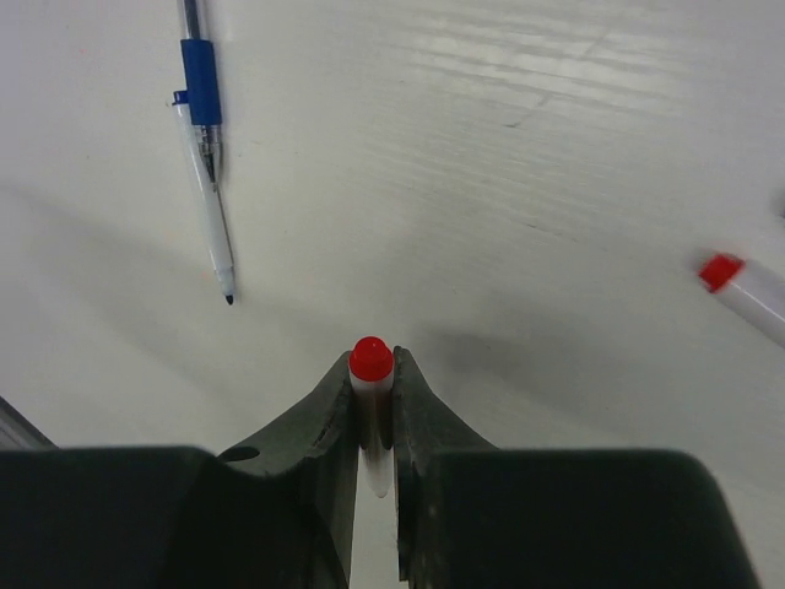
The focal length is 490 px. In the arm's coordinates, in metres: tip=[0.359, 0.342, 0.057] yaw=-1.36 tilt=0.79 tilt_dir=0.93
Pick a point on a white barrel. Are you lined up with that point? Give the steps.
White barrel: at (745, 285)
Where the gripper would land if lowered vertically: (414, 337)
Gap right in the picture ≈ 0.089 m
Gap up in the picture ≈ 0.033 m
Picture right, in the arm's axes = (cos(yaw), sin(yaw)) = (cos(-1.36), sin(-1.36)) = (0.209, -0.978)
Picture up, in the arm's axes = (-sin(yaw), cos(yaw)) = (0.978, 0.209)
Move = gap right × picture right + gap up × picture up = 0.089 × (0.209, -0.978) + 0.033 × (0.978, 0.209) = (0.051, -0.080) m
New position = tip + move = (0.359, 0.342) + (0.051, -0.080) = (0.410, 0.262) m
Length of the move = √(0.051² + (-0.080)²) = 0.095 m
Lined up (within 0.02 m)? 0.095 ≥ 0.02, so no
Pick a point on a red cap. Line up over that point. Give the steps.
Red cap: at (372, 361)
Where the gripper would land if lowered vertically: (414, 337)
Gap right in the picture ≈ 0.019 m (measured parallel to the ground, though from here the point appears left of the landing spot)
Gap up in the picture ≈ 0.015 m (measured parallel to the ground, though from here the point appears below the landing spot)
Picture right, in the arm's axes = (cos(yaw), sin(yaw)) = (cos(-1.36), sin(-1.36)) = (0.209, -0.978)
Picture up, in the arm's axes = (-sin(yaw), cos(yaw)) = (0.978, 0.209)
Move = gap right × picture right + gap up × picture up = 0.019 × (0.209, -0.978) + 0.015 × (0.978, 0.209) = (0.019, -0.015) m
New position = tip + move = (0.359, 0.342) + (0.019, -0.015) = (0.378, 0.327) m
Length of the move = √(0.019² + (-0.015)²) = 0.024 m
Lined up to begin with (within 0.02 m)? 0.024 ≥ 0.02, so no
